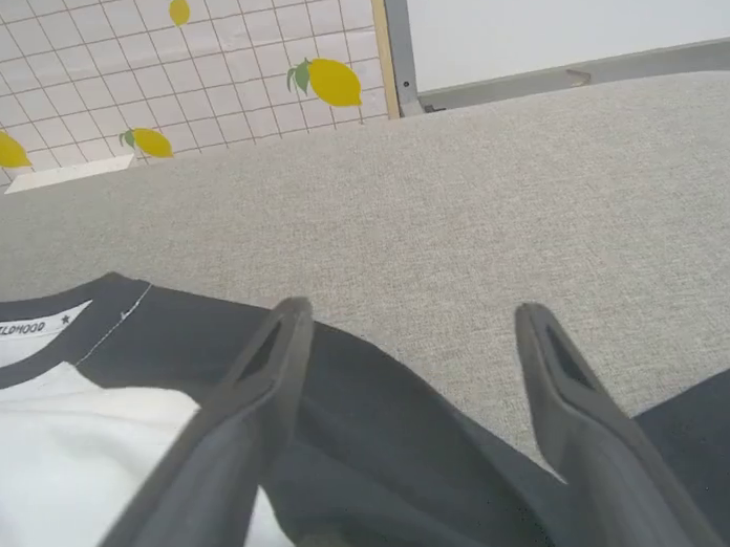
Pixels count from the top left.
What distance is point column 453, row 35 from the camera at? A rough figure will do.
39in.
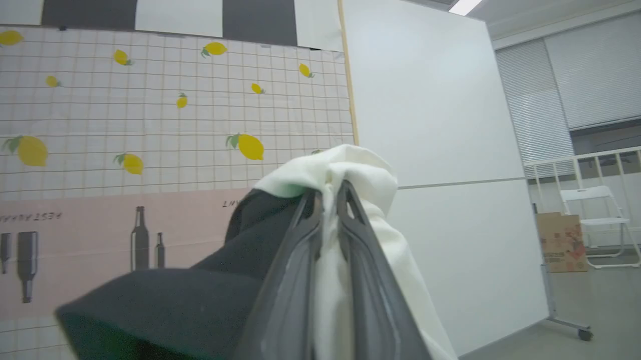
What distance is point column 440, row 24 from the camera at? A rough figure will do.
53in.
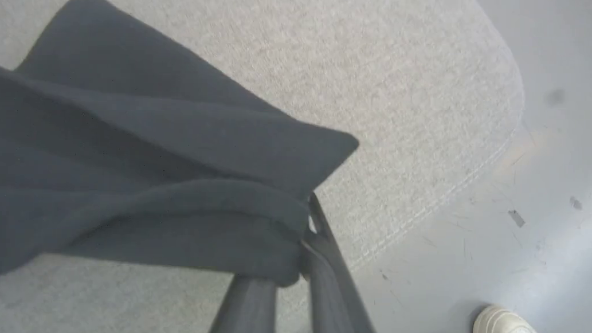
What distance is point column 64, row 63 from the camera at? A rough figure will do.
6in.
